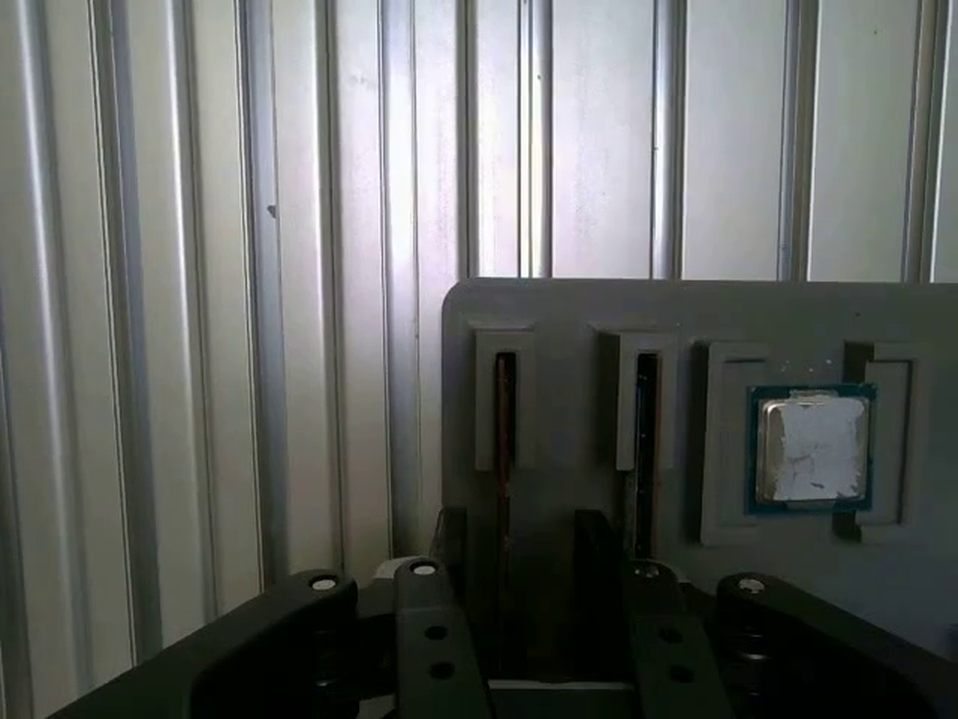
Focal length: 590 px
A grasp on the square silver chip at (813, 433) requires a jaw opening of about 0.032 m.
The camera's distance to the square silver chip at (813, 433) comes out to 0.162 m.
